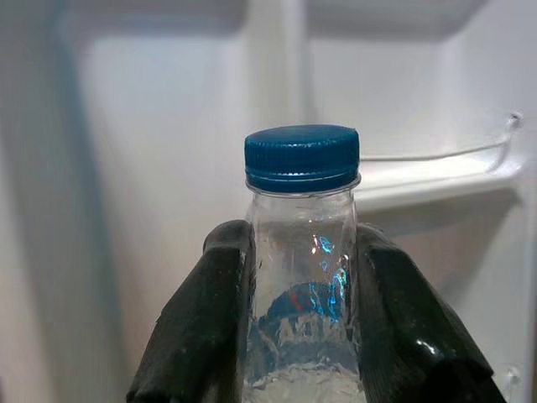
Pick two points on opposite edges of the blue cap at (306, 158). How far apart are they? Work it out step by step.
True span ≈ 2.7 cm
Opposite edges: (245, 162), (359, 156)
Span in pixels = √((359 − 245)² + (162 − 156)²) = 114 px
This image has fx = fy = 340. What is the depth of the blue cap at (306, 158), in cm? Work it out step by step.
Depth = focal length × true span ÷ span in pixels = 340 × 2.7 ÷ 114 = 8.1 cm
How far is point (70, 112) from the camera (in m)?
0.16
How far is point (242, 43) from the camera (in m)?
0.17
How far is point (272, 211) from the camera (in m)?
0.09
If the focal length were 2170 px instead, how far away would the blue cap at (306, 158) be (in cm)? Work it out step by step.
Depth = focal length × true span ÷ span in pixels = 2170 × 2.7 ÷ 114 = 51.4 cm
